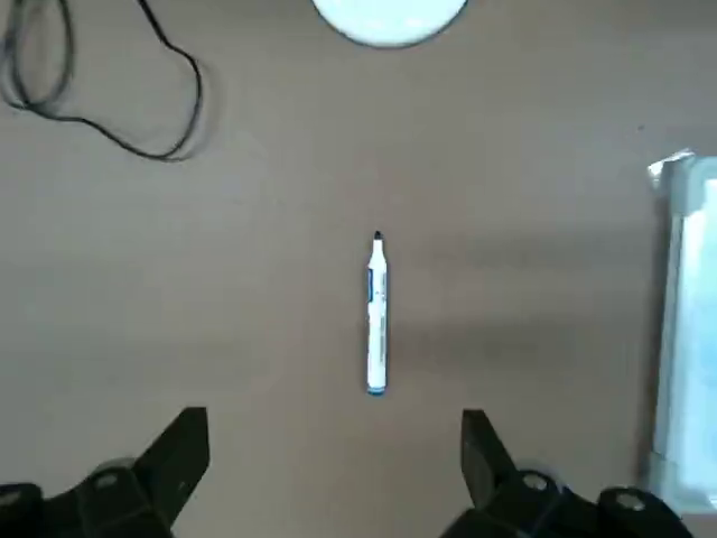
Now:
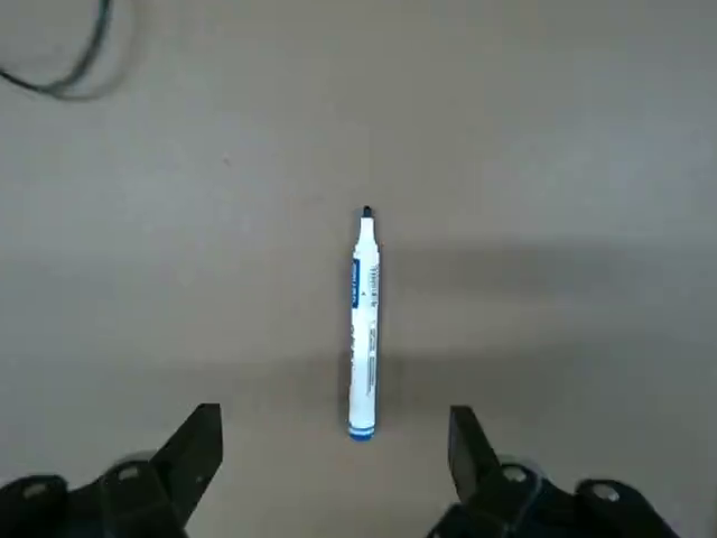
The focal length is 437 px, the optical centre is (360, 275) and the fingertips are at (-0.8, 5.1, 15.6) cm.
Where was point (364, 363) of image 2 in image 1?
[377, 341]
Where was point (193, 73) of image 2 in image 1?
[255, 141]
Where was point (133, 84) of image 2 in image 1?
[213, 149]
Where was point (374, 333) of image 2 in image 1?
[384, 319]
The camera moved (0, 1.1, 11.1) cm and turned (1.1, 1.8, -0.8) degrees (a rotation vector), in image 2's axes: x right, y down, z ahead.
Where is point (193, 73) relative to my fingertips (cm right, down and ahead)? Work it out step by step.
In image 1: (255, 141)
Lens distortion: small
Corrected for the turn = (255, 141) rotated by (-1.1, -1.8, 0.8) degrees = (243, 148)
Disparity in y = 148 - 73 = 75 px
Pixels from centre = 148 - 275 = -127 px
Depth = (focal length * move down - pixels from centre * move ahead) / disparity = (437 * 1.1 - (-127) * 11.1) / 75 = (480.7 - (-1409.7)) / 75 = 1890.4 / 75 = 25.2 cm
Right of the camera ~ -9.8 cm
Down from the camera ~ -11.8 cm
From the fingertips = (right, down, depth) - fingertips = (-9.8, -11.8, 25.2) - (-0.8, 5.1, 15.6) = (-9.0, -16.9, 9.6) cm
Is that point where the fingertips would close? no
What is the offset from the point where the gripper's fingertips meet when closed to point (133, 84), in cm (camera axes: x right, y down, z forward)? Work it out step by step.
In image 1: (213, 149)
Lens distortion: small
Corrected for the turn = (213, 149) rotated by (-1.1, -1.8, 0.8) degrees = (200, 155)
Disparity in y = 155 - 84 = 71 px
Pixels from centre = 155 - 275 = -120 px
Depth = (focal length * move down - pixels from centre * move ahead) / disparity = (437 * 1.1 - (-120) * 11.1) / 71 = (480.7 - (-1332)) / 71 = 1812.7 / 71 = 25.5 cm
Right of the camera ~ -13.4 cm
Down from the camera ~ -11.3 cm
From the fingertips = (right, down, depth) - fingertips = (-13.4, -11.3, 25.5) - (-0.8, 5.1, 15.6) = (-12.6, -16.4, 9.9) cm
Is that point where the fingertips would close? no
